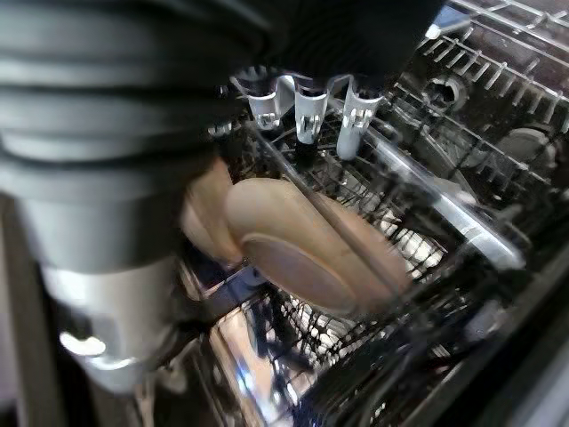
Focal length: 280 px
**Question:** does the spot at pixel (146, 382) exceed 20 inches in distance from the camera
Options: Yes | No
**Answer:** No

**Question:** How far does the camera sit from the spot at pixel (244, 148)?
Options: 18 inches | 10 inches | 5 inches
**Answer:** 5 inches

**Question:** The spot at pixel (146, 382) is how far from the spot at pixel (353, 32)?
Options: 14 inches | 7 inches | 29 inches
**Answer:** 7 inches

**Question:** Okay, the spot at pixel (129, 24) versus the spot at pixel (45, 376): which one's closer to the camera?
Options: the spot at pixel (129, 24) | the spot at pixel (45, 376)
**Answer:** the spot at pixel (129, 24)

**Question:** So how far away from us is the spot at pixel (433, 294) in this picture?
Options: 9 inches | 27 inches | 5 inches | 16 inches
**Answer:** 5 inches

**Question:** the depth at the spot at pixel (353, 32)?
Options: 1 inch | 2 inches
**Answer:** 2 inches

